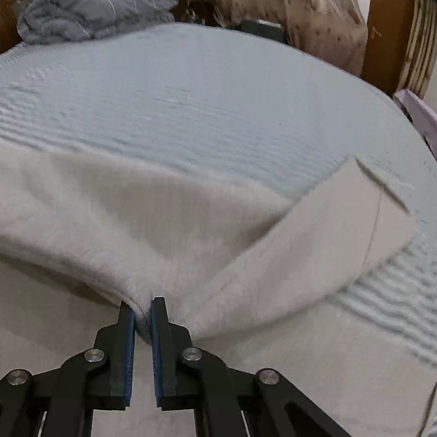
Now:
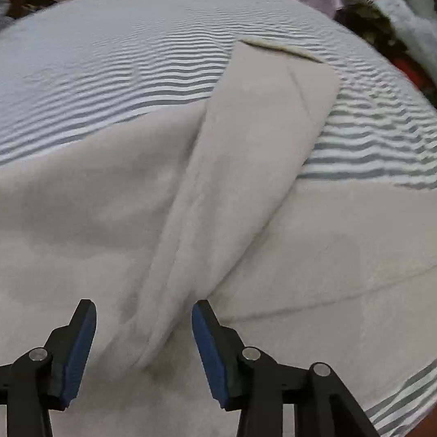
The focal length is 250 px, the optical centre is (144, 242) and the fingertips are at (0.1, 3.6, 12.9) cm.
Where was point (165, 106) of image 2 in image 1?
[263, 185]
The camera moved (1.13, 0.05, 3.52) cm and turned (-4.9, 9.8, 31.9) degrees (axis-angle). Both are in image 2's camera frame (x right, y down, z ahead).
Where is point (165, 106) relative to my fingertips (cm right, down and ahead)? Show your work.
Match in image 1: (263, 185)
Lens distortion: too large to triangulate
Estimated depth ~ 21.2 cm
Right of the camera ~ 2.0 cm
Down from the camera ~ -12.9 cm
Offset = (right, down, depth) - fingertips = (2.0, -12.9, 21.2) - (0.1, 3.6, 12.9) = (1.9, -16.5, 8.3) cm
Between the fingers? no
